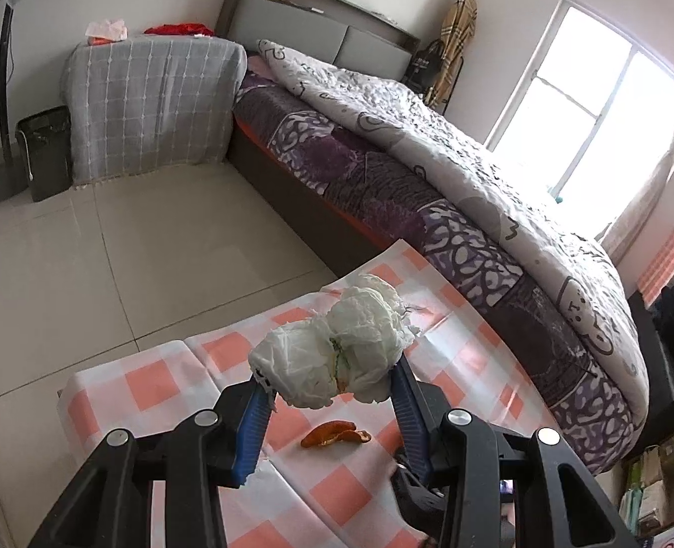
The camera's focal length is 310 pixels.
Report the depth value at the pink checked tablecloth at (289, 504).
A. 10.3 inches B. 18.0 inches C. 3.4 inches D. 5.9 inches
A
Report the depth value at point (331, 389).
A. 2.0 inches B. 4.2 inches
B
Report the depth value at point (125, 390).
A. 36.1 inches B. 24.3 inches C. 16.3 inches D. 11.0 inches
D
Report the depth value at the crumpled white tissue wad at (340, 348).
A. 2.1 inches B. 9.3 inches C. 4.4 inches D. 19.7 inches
C
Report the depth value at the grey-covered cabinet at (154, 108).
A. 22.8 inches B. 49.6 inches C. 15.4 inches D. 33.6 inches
D
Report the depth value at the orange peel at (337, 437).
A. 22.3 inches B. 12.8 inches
B
